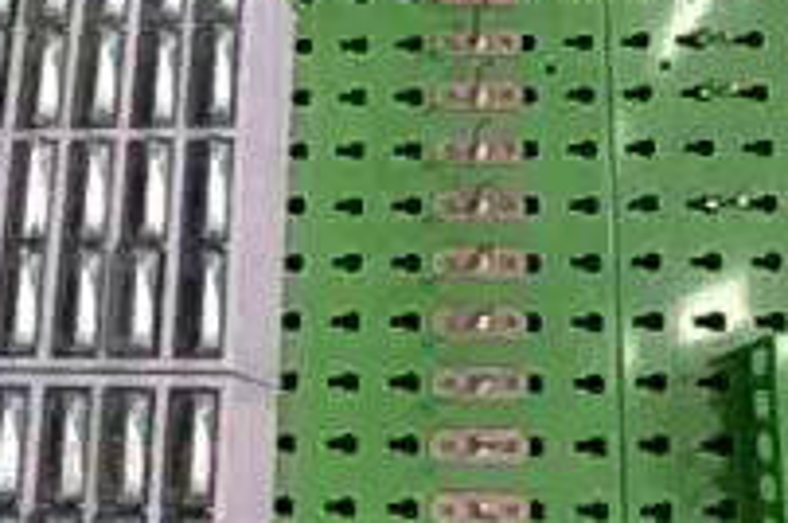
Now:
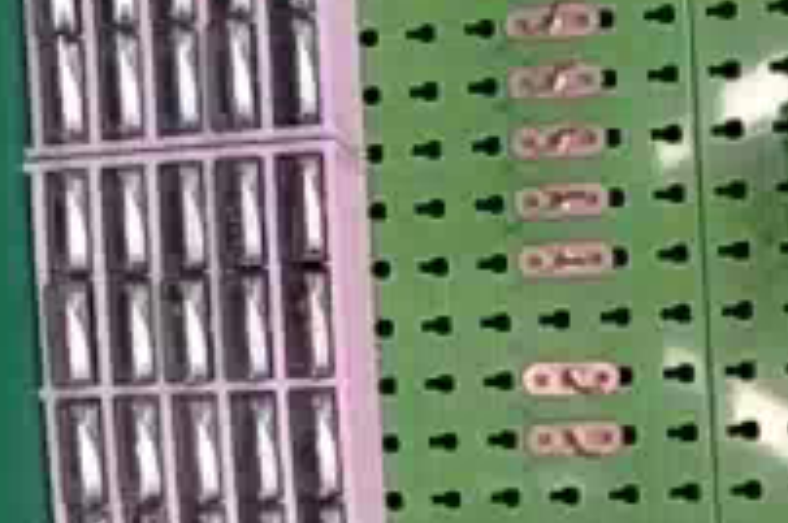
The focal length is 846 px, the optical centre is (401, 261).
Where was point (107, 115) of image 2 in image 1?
[0, 329]
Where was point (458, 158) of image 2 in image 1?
[375, 392]
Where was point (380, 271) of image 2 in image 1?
[282, 508]
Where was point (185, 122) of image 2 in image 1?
[80, 345]
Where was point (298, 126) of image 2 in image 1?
[196, 360]
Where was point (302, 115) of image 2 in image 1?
[201, 348]
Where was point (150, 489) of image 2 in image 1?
out of view
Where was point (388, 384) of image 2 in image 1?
out of view
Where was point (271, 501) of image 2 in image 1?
out of view
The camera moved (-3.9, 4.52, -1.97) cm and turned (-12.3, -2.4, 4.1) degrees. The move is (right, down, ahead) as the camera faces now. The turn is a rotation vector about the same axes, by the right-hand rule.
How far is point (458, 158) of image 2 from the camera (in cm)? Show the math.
Same point in image 1: (375, 392)
Lens distortion: small
With the camera's turn undone = (375, 392) rotated by (12.3, 2.4, -4.1) degrees = (413, 210)
Parallax in y = 210 - 158 = 52 px
Pixels from centre = 210 - 261 = -51 px
Depth = (focal length * move down - pixels from centre * move ahead) / parallax = (846 * 4.52 - (-51) * (-1.97)) / 52 = (3823.92 - 100.47) / 52 = 3723.45 / 52 = 71.6 cm
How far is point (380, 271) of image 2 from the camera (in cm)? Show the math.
Same point in image 1: (282, 508)
Lens distortion: small
With the camera's turn undone = (282, 508) rotated by (12.3, 2.4, -4.1) degrees = (333, 325)
Parallax in y = 325 - 271 = 54 px
Pixels from centre = 325 - 261 = 64 px
Depth = (focal length * move down - pixels from centre * move ahead) / parallax = (846 * 4.52 - 64 * (-1.97)) / 54 = (3823.92 - (-126.08)) / 54 = 3950 / 54 = 73.1 cm
